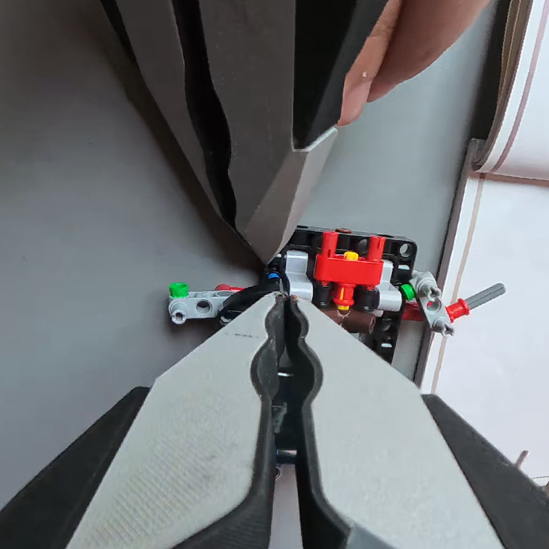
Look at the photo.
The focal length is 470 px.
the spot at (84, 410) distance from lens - 0.18 m.
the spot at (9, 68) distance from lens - 0.15 m.
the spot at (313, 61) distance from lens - 0.10 m.
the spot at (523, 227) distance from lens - 0.19 m.
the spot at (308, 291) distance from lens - 0.16 m.
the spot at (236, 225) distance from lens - 0.15 m.
